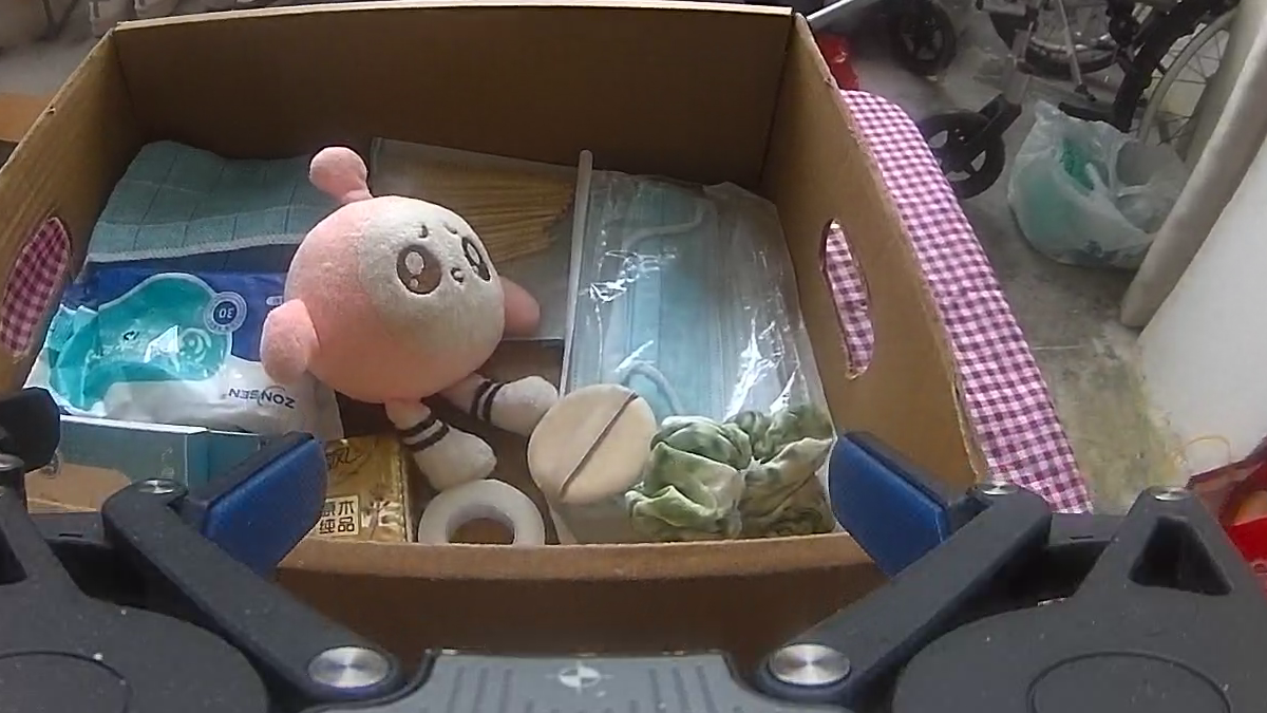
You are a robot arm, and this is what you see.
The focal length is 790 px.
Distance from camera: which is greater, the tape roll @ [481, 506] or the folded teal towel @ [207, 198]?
The folded teal towel.
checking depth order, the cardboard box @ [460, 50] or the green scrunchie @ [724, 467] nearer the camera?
The green scrunchie.
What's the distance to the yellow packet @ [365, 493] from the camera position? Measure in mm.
278 mm.
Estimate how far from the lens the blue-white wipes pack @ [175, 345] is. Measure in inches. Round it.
12 in.
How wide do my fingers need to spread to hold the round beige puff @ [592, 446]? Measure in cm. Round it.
5 cm.
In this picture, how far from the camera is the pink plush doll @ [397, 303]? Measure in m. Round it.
0.29 m.
